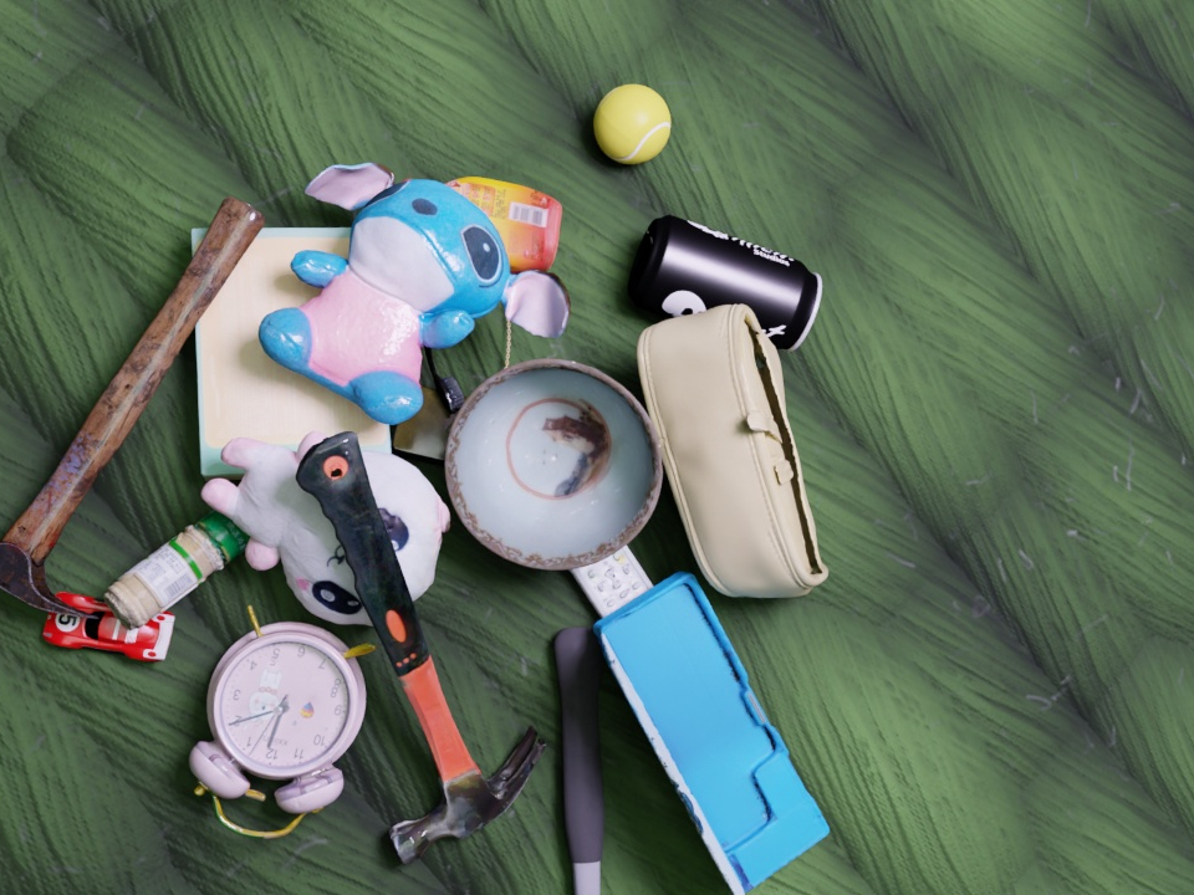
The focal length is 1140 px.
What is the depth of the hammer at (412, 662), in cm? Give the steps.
Edge pixels: (355, 435), (461, 837)
Real span across the view ≈ 29.6 cm
Span in the image = √((461 - 355)² + (837 - 435)²) = 416 px
Depth = focal length · real span / span in the image = 1140 · 29.6 / 416 = 81.1 cm
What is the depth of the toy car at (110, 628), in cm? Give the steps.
Edge pixels: (47, 617), (170, 640)
Real span across the view ≈ 9.3 cm
Span in the image = √((170 - 47)² + (640 - 617)²) = 125 px
Depth = focal length · real span / span in the image = 1140 · 9.3 / 125 = 84.8 cm
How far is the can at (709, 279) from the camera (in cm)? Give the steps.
Edge pixels: (633, 257), (817, 314)
Real span across the view ≈ 16.0 cm
Span in the image = √((817 - 633)² + (314 - 257)²) = 193 px
Depth = focal length · real span / span in the image = 1140 · 16.0 / 193 = 94.5 cm
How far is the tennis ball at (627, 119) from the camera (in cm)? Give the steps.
Edge pixels: (632, 83), (632, 165)
Real span across the view ≈ 6.9 cm
Span in the image = 165 - 83 = 82 px
Depth = focal length · real span / span in the image = 1140 · 6.9 / 82 = 95.9 cm
